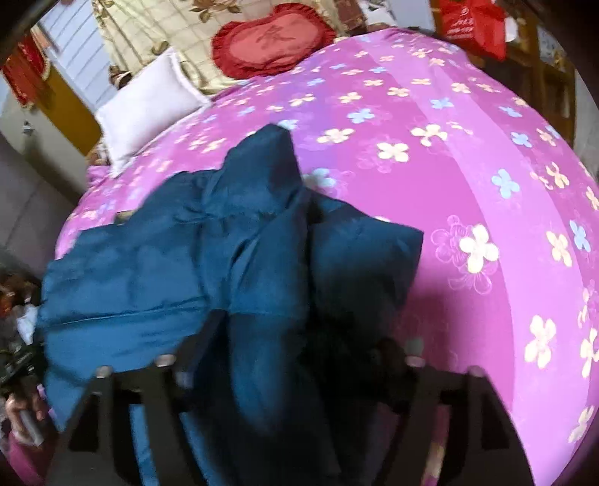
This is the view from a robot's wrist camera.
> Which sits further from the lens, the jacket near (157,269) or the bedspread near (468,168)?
the bedspread
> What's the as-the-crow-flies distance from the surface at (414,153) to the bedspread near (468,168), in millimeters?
60 millimeters
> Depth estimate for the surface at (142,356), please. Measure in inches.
4.0 inches
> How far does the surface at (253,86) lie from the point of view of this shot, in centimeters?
59.6 centimeters
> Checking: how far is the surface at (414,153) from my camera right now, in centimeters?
19.5 centimeters
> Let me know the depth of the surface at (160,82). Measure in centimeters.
52.2 centimeters
